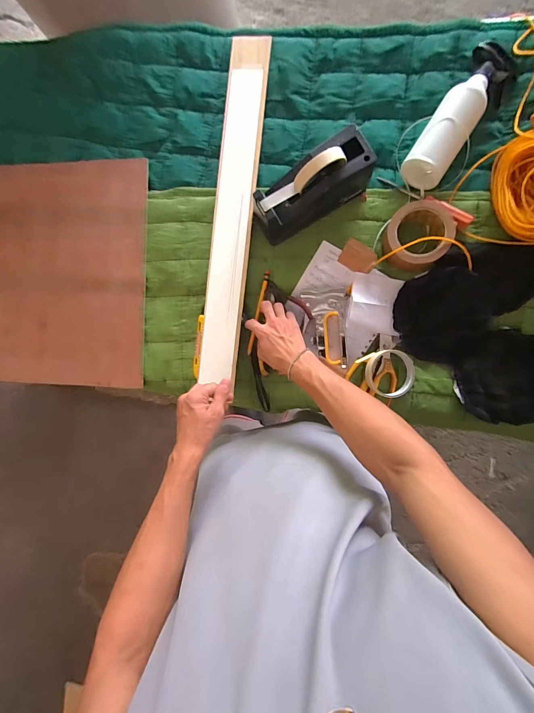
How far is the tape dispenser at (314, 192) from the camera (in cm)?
54.6
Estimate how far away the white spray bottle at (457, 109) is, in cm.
53.6
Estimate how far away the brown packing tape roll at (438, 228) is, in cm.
54.8
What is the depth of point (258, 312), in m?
0.607
